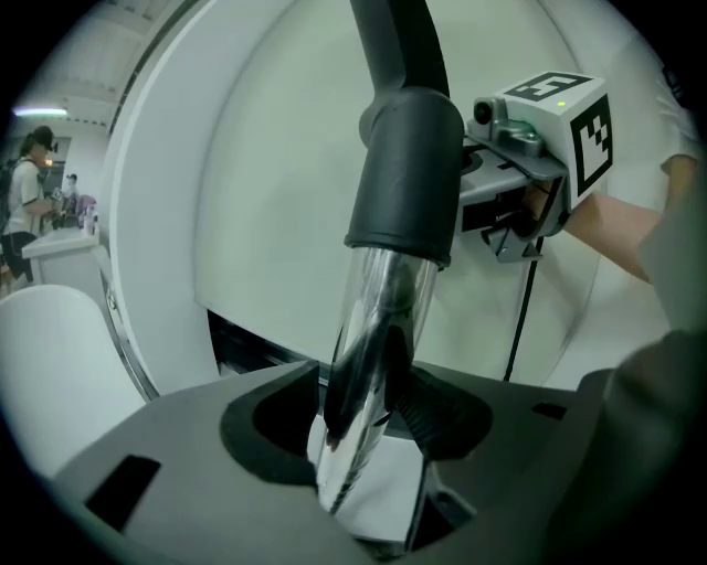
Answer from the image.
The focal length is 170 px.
> Looking at this photo, what's the depth of pixel (368, 178) (cm)? Leave out the unit.
6.4
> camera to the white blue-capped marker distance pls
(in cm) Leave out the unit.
White blue-capped marker not found.
